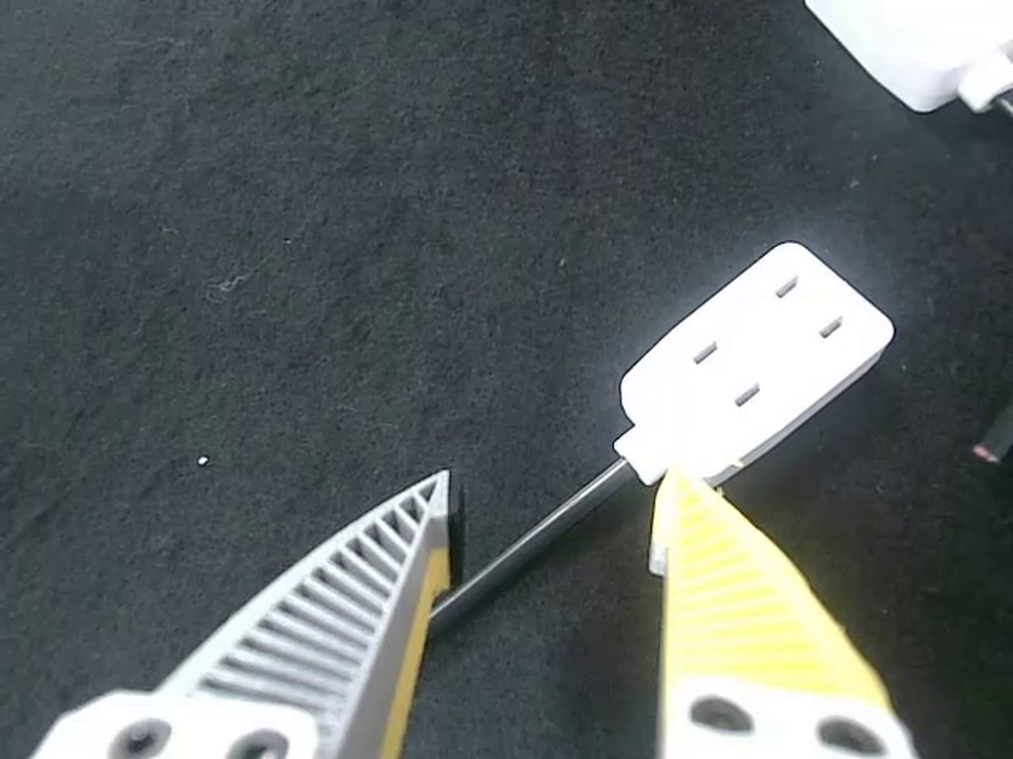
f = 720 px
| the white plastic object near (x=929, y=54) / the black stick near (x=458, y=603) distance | 163 millimetres |
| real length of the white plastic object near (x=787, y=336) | 56 millimetres |
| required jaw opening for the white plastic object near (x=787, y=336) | 30 millimetres |
